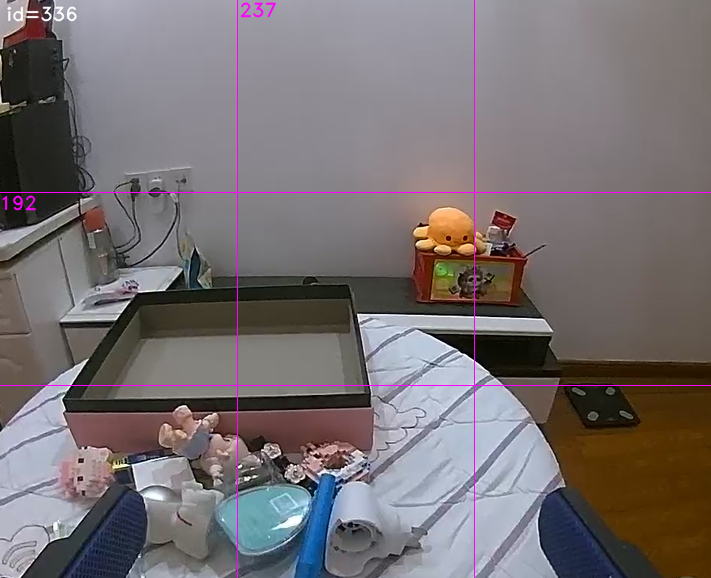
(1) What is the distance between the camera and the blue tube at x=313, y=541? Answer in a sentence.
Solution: In camera coordinates, the blue tube at x=313, y=541 has a depth of 0.27 m.
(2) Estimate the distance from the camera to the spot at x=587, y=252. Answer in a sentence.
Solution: Looking through the camera, the spot at x=587, y=252 is about 1.58 m away.
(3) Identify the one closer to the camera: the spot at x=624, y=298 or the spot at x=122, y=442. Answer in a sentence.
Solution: Between the spot at x=122, y=442 and the spot at x=624, y=298, the nearer to the camera turns out to be the spot at x=122, y=442.
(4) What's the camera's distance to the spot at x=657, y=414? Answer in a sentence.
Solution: Measured from the camera, the spot at x=657, y=414 is 1.53 m away.
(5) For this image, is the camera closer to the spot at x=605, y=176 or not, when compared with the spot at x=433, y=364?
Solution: No
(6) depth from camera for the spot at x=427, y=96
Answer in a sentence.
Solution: The camera sees the spot at x=427, y=96 at a depth of 1.39 m.
